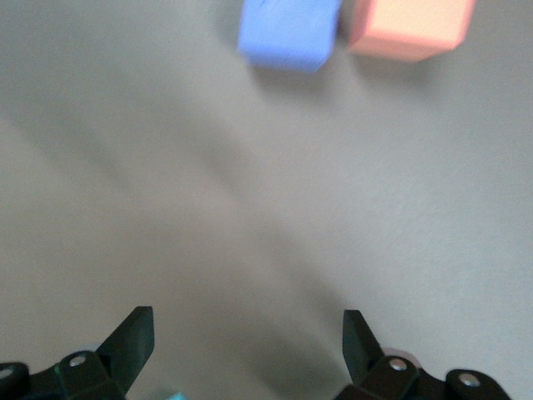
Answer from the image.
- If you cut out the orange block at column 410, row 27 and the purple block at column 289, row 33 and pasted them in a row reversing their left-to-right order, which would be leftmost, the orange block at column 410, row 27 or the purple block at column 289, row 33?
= the orange block
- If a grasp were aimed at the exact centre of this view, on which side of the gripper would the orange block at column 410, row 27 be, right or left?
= right
